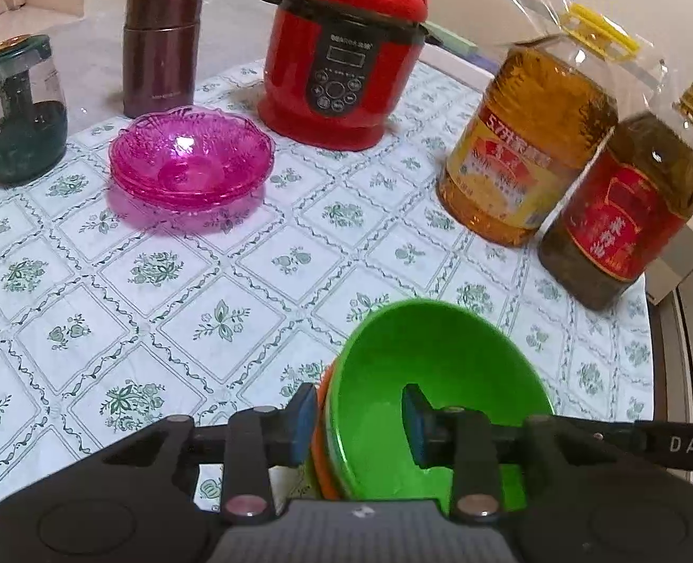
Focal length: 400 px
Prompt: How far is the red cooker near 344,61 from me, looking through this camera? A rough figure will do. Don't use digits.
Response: Forty-four centimetres

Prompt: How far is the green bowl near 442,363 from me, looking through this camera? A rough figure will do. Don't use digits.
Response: Twenty-three centimetres

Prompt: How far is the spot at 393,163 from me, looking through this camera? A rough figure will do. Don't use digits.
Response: Fifty-seven centimetres

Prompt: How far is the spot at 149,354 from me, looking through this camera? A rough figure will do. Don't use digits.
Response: Twenty-eight centimetres

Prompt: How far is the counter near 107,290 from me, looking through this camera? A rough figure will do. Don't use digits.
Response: Thirty centimetres

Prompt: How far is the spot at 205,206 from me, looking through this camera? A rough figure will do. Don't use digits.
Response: Thirty-six centimetres

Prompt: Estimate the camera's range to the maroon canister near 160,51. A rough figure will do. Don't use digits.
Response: Forty-three centimetres

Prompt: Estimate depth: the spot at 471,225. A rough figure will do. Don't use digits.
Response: Fifty-two centimetres

